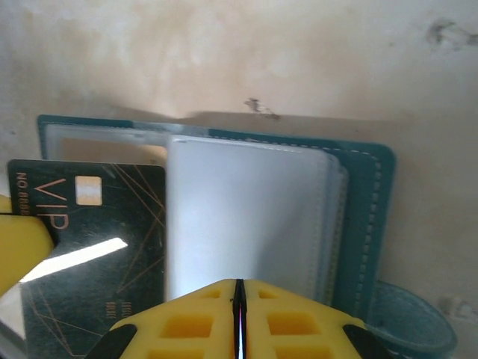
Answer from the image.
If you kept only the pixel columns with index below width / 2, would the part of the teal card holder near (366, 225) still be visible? no
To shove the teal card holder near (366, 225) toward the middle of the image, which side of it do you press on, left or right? right
